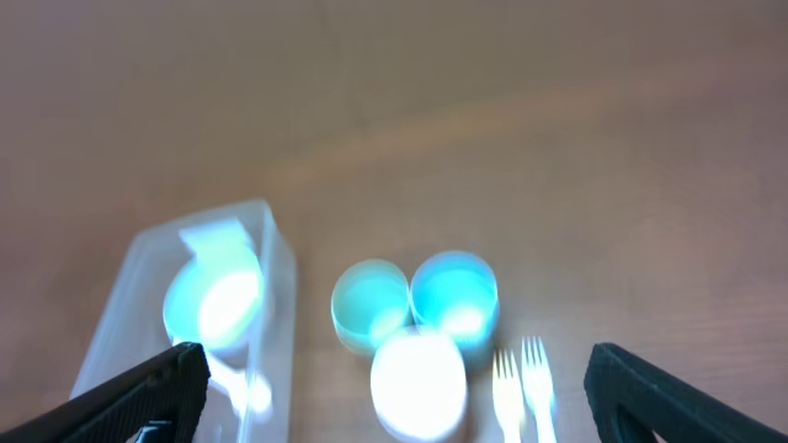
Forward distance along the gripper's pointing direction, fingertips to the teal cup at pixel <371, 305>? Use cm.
27.0
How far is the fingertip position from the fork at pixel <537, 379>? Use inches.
12.6
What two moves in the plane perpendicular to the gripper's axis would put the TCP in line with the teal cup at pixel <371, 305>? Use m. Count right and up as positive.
[-0.022, -0.183]
